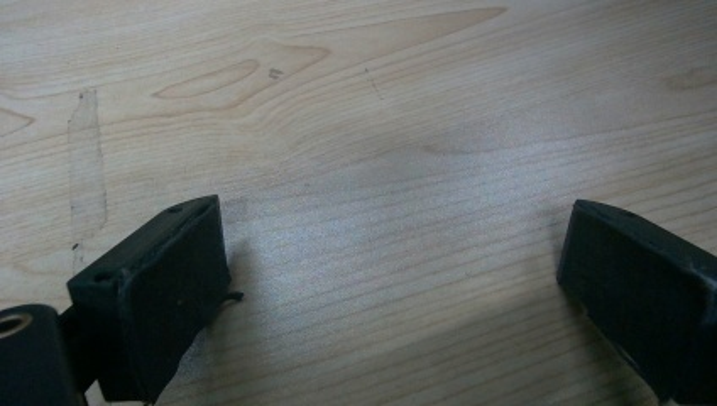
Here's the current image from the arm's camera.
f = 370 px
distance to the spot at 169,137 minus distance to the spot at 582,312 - 2.5 cm
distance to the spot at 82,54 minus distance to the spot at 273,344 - 4.3 cm
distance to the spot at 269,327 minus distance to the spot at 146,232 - 3.5 cm
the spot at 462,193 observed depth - 12.7 cm
